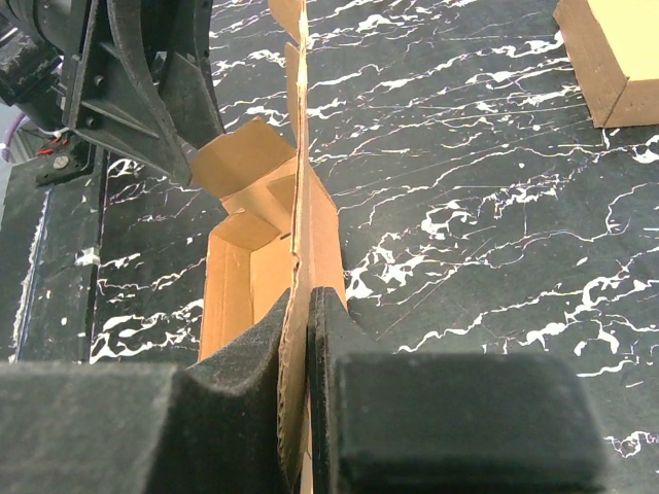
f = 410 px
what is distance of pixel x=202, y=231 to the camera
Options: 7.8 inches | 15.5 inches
15.5 inches
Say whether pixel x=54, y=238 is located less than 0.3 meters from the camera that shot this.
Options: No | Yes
No
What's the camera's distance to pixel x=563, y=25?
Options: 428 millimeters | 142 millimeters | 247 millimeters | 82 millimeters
428 millimeters
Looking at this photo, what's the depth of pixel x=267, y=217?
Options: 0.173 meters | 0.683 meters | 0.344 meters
0.344 meters
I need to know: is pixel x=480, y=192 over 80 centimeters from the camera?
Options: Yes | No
No
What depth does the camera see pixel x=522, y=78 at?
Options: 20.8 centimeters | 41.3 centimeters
41.3 centimeters
